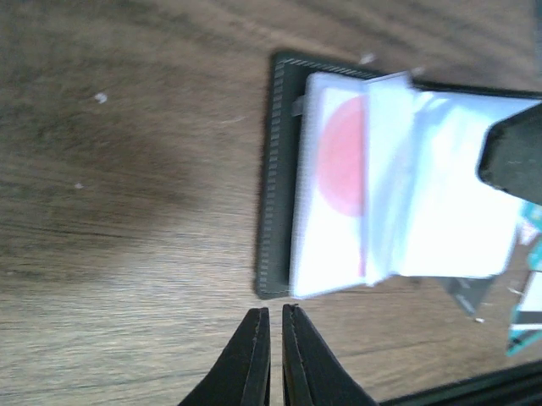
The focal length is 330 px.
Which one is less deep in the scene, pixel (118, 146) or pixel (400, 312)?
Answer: pixel (118, 146)
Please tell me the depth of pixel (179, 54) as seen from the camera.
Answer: ~113 mm
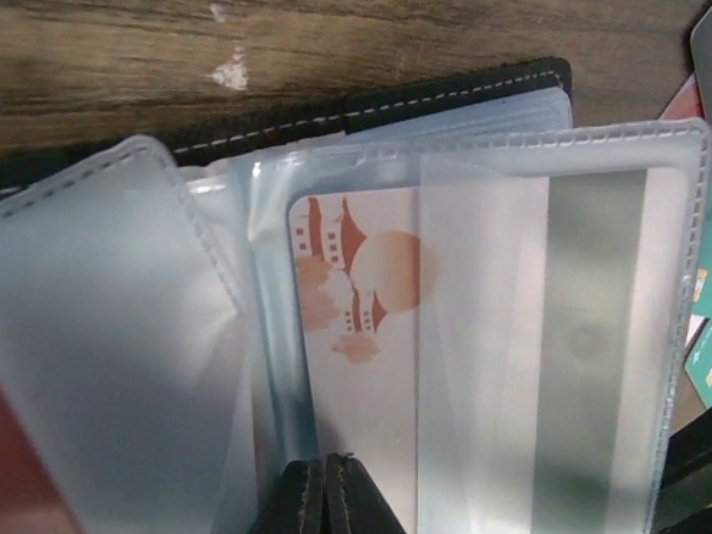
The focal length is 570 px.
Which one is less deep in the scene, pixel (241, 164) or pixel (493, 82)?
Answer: pixel (241, 164)
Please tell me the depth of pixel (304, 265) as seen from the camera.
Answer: ~84 mm
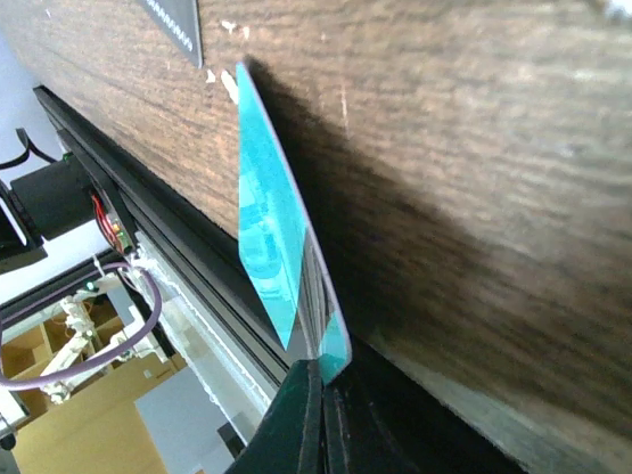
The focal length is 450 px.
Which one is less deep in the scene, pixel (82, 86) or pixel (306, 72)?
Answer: pixel (306, 72)
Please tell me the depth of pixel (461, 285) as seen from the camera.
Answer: ~62 mm
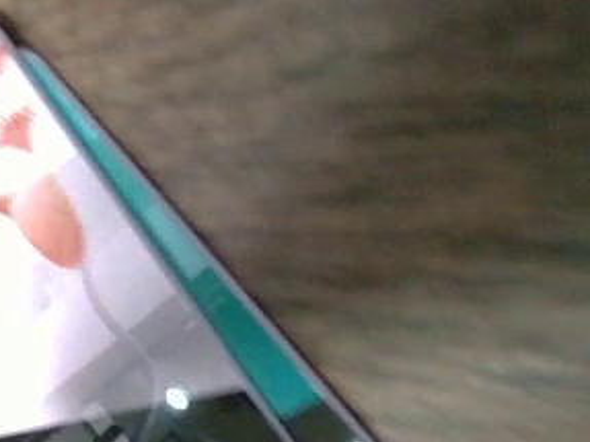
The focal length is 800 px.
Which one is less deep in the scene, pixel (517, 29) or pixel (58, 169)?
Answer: pixel (517, 29)
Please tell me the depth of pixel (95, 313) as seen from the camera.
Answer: ~77 mm
